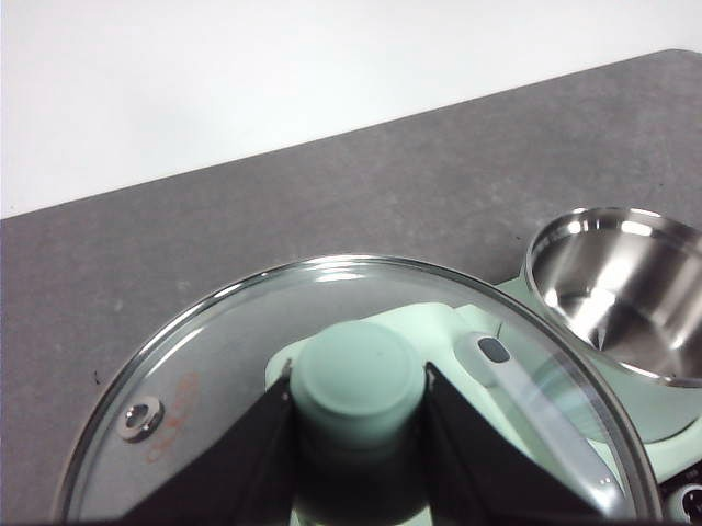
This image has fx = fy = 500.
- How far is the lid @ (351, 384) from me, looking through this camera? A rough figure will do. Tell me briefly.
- Roughly 10 cm.
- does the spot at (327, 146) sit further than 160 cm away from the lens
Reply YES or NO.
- NO.
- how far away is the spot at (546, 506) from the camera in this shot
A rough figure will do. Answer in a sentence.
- I'd estimate 7 cm.
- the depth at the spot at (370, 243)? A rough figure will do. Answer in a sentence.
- It's about 56 cm away.
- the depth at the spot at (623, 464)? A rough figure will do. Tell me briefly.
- Roughly 14 cm from the viewpoint.
